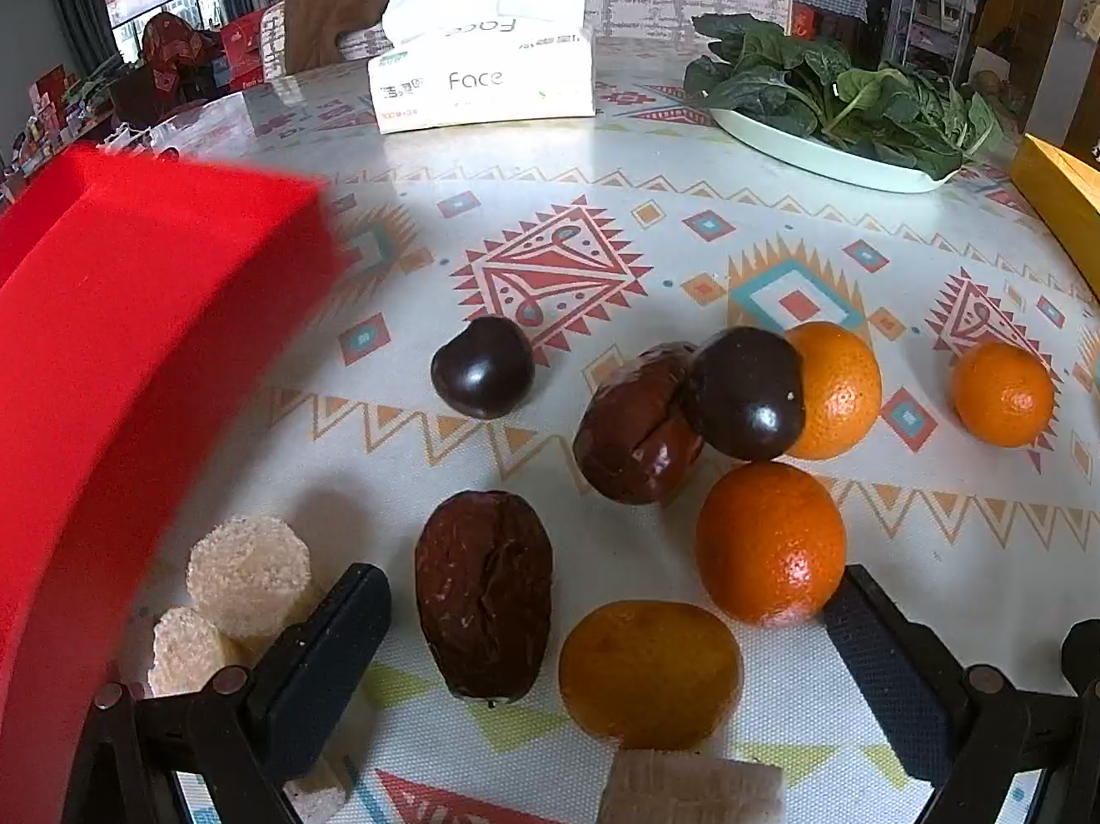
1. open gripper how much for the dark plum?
Roughly 2.6cm
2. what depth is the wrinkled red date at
Roughly 8.7cm
